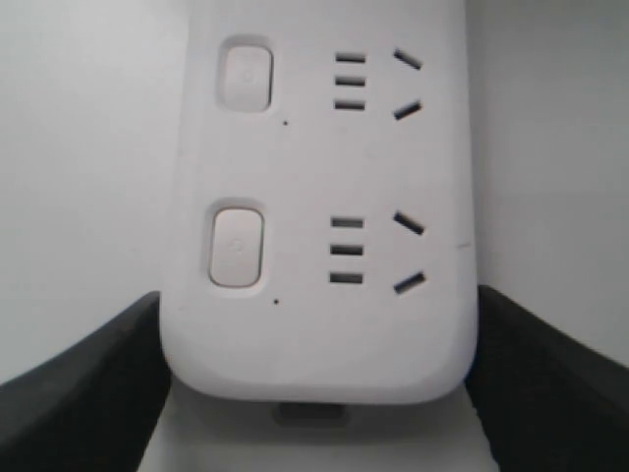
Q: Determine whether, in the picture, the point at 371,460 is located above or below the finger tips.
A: below
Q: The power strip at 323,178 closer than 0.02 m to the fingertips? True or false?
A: false
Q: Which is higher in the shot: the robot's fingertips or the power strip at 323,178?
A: the power strip at 323,178
